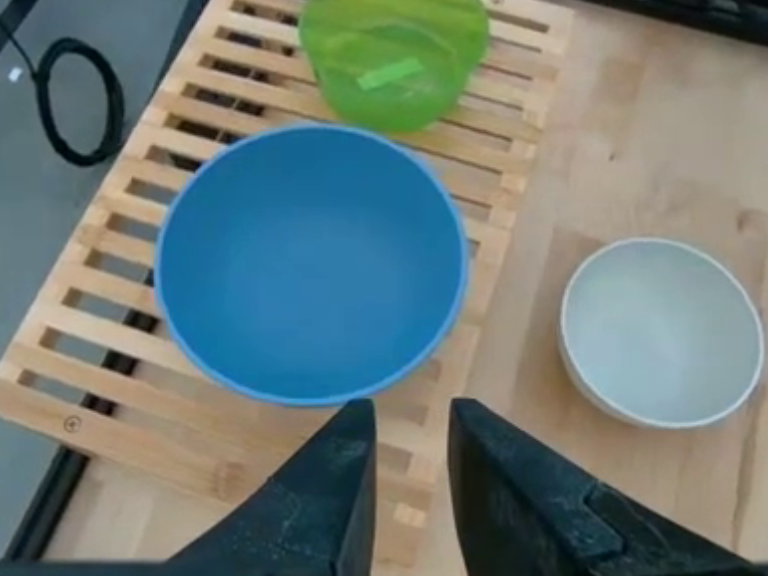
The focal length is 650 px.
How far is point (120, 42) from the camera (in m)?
1.727
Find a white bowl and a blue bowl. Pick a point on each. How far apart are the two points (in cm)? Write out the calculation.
White bowl: pixel (661, 321), depth ≈ 52.6 cm
Blue bowl: pixel (310, 282), depth ≈ 35.3 cm
Offset across the image ≈ 27.3 cm
Depth offset = 52.6 − 35.3 = 17.3 cm
Straight-line distance = √(offset across the image² + depth offset²) = √(27.3² + 17.3²) = 32.3 cm
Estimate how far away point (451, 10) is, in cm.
43.1
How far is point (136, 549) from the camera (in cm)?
48.4
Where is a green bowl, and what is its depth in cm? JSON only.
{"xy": [393, 22], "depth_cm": 44.4}
